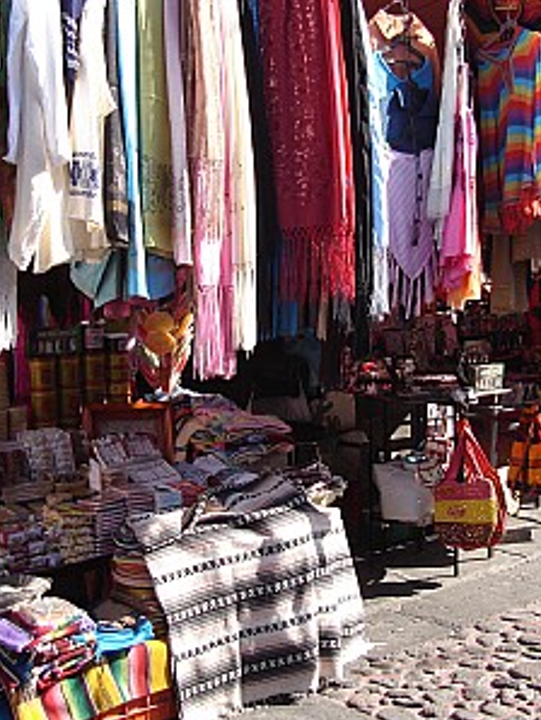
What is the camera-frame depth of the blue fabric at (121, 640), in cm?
403.1
